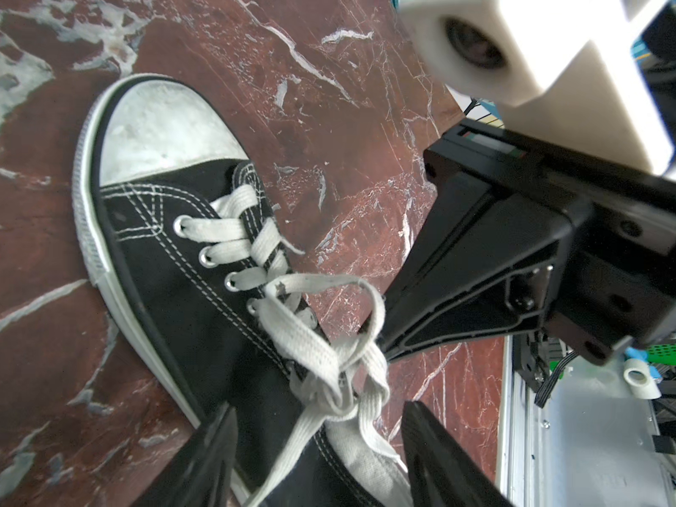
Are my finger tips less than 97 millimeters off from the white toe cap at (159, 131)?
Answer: No
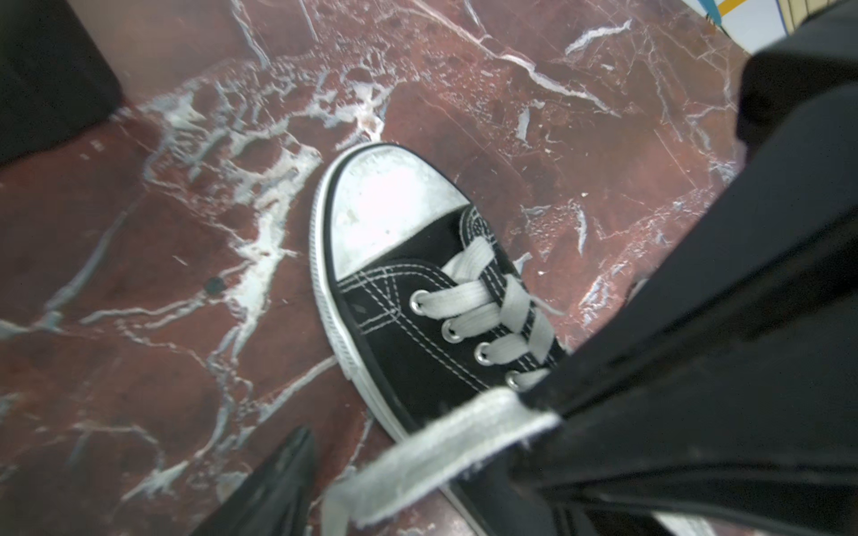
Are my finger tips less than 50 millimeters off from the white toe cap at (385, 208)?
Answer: No
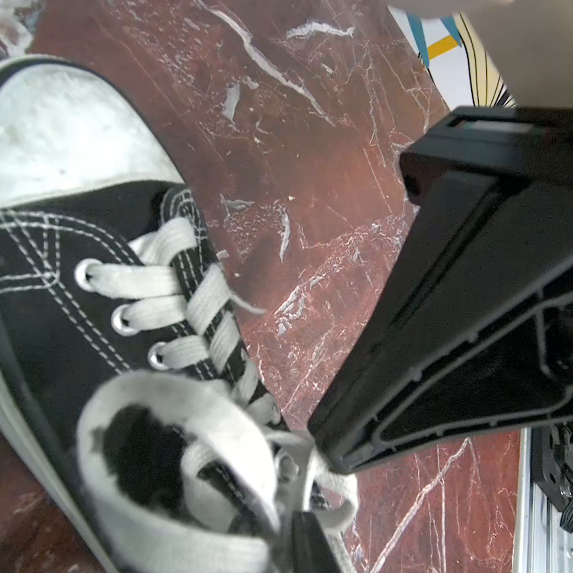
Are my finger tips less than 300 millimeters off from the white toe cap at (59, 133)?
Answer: Yes
